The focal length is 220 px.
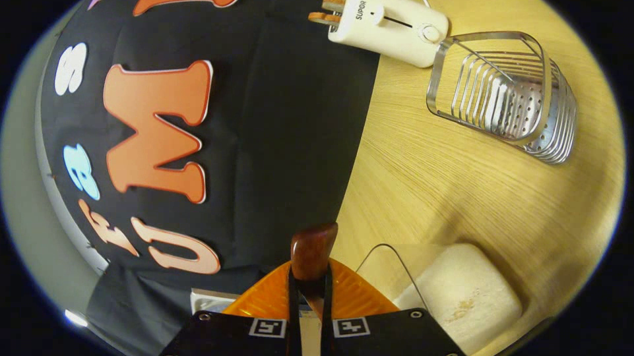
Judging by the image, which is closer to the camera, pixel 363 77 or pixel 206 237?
pixel 363 77

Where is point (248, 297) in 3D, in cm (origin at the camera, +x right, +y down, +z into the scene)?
(-3.2, 6.7, 8.3)

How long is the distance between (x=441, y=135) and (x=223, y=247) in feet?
1.916

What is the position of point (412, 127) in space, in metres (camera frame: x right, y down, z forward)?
(0.158, -0.093, 0.314)

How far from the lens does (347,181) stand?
53.0 cm

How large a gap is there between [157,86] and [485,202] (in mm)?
560

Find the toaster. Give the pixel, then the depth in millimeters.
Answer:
[388, 25], 186 millimeters

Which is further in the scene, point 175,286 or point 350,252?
point 175,286

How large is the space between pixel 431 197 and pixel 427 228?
4.9 centimetres

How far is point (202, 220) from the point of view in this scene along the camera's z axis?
461mm

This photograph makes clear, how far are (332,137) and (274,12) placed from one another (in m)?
0.344

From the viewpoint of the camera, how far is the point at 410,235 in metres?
0.287

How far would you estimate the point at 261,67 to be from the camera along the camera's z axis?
0.342 meters

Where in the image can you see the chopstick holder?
[504,95]

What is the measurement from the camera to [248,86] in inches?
13.91

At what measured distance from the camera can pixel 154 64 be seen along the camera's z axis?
26.4 centimetres

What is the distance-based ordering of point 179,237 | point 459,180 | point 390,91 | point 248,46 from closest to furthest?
point 459,180, point 248,46, point 390,91, point 179,237

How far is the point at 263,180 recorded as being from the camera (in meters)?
0.457

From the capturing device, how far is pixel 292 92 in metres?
0.385
